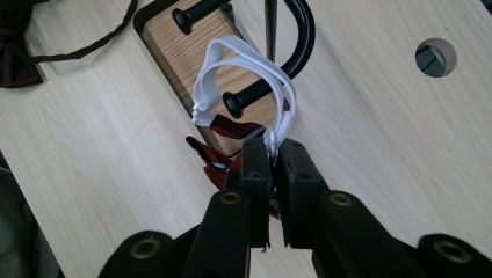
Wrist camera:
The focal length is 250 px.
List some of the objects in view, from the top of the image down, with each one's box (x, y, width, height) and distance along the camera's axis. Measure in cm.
1. wooden tray: [133, 0, 143, 154], 29.8 cm
2. black metal hook stand: [100, 138, 392, 140], 6.9 cm

